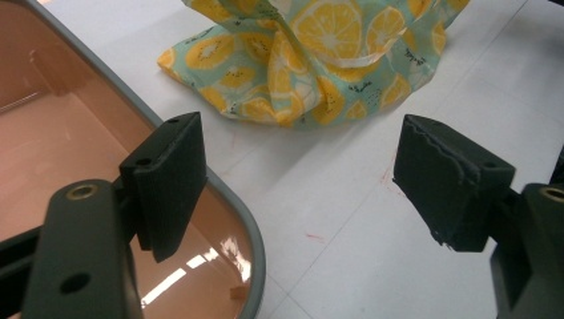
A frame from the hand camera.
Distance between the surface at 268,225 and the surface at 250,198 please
about 2.4 cm
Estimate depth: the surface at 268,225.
about 20.2 cm
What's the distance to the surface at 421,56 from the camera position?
about 28.8 cm
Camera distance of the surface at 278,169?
about 22.7 cm
